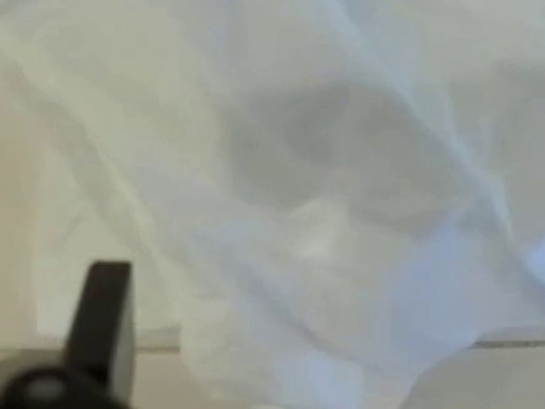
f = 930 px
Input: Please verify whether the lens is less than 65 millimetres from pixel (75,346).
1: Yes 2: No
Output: 2: No
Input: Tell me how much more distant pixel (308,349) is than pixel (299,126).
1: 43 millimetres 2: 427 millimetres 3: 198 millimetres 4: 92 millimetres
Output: 1: 43 millimetres
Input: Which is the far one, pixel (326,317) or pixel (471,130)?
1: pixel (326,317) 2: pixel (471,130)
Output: 1: pixel (326,317)
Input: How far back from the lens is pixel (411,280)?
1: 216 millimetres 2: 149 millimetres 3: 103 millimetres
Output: 1: 216 millimetres
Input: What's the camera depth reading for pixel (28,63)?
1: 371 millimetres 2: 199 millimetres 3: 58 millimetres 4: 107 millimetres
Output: 2: 199 millimetres
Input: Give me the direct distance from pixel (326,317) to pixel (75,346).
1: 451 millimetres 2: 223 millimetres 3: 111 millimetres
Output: 3: 111 millimetres
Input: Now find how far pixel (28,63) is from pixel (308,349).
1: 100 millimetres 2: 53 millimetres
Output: 1: 100 millimetres
